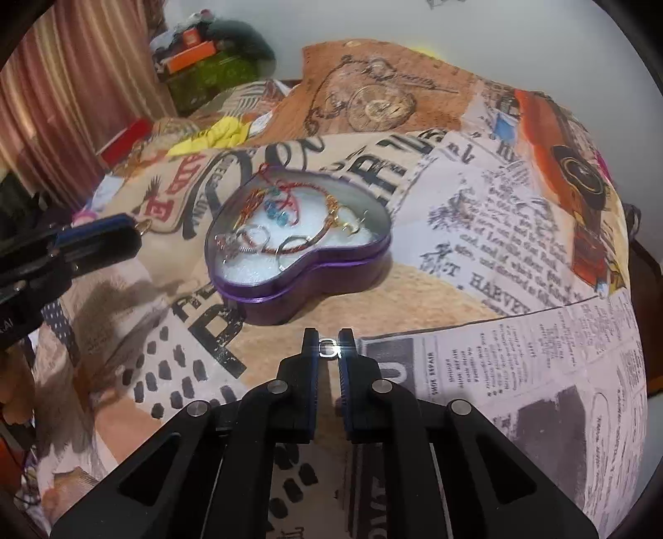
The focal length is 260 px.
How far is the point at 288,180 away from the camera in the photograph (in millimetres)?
163

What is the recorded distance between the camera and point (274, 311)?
0.124 meters

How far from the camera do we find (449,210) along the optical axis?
167 mm

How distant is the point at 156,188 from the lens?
9.51 inches

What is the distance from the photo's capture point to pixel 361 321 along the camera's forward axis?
13.2cm

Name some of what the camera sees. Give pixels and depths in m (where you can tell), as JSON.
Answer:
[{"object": "purple heart-shaped tin", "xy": [331, 273], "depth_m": 0.127}, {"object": "small silver ring", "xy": [329, 347]}]

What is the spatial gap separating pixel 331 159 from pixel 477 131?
0.227 m

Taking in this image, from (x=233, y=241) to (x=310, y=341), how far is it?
6.8 centimetres

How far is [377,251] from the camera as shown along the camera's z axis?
0.126 meters

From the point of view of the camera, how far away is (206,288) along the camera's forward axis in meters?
0.150

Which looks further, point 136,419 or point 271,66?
point 271,66

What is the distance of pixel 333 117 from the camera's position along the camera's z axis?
1.330ft

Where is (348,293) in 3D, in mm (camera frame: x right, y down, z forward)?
(14, 11, 143)

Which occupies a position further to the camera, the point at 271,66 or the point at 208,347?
the point at 271,66

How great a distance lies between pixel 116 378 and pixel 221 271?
9.5 centimetres

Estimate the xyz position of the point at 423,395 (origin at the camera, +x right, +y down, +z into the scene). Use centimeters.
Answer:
(4.7, 5.7, 10.4)

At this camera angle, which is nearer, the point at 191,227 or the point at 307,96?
the point at 191,227

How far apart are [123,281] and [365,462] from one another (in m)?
0.201
